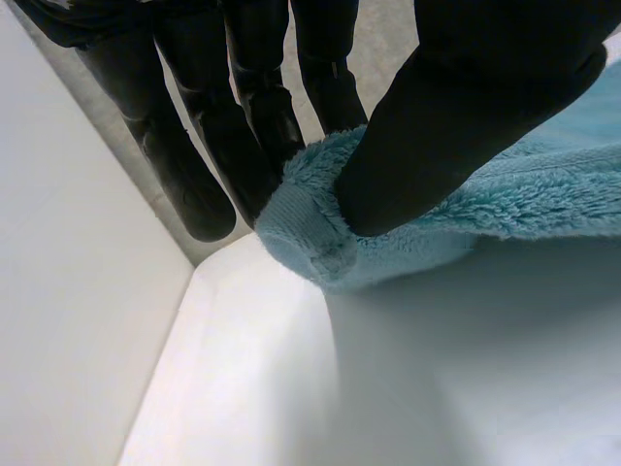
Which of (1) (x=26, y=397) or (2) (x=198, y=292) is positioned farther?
(2) (x=198, y=292)

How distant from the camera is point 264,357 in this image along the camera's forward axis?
32.6 centimetres

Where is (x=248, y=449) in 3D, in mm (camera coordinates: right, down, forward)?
(-41, 140, 248)

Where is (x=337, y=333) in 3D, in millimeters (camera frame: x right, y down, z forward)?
(20, 77, 300)

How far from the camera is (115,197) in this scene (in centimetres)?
55.2

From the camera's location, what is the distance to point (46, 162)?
0.440 meters

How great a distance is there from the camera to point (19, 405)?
0.270m

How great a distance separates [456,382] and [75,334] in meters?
0.331

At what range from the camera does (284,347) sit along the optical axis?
32.4cm

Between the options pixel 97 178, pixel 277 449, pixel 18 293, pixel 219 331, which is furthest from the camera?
pixel 97 178

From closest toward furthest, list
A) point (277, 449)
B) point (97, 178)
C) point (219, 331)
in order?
point (277, 449) → point (219, 331) → point (97, 178)

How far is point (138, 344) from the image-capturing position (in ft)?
1.400

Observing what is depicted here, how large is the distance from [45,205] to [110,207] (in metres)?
0.123

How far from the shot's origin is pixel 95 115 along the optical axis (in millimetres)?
605

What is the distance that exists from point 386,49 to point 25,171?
542 mm

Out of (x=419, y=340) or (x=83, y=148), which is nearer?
(x=419, y=340)

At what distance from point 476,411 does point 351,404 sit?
0.248ft

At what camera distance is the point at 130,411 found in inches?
14.22

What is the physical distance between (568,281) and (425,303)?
0.088 metres

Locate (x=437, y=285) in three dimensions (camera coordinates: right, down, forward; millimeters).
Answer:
(92, 36, 278)

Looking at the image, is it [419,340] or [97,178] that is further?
[97,178]

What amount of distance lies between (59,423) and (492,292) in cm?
33.1

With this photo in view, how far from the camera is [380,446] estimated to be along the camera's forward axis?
0.652 feet
